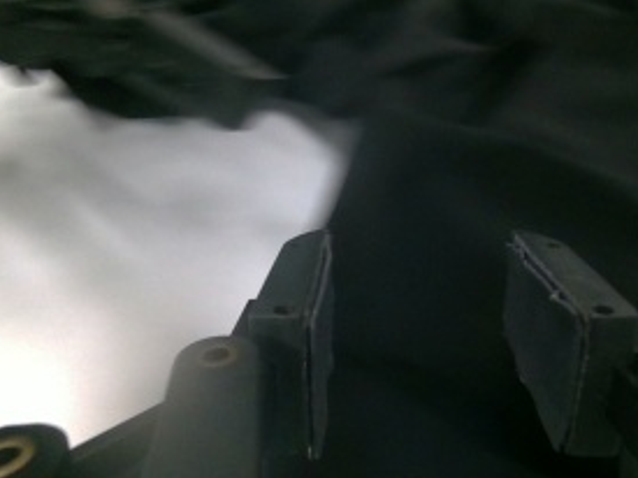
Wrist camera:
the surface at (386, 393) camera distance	0.13 metres.
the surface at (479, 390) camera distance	0.12 metres.
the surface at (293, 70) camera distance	0.24 metres.
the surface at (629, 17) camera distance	0.21 metres.
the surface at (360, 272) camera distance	0.17 metres.
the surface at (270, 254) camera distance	0.19 metres.
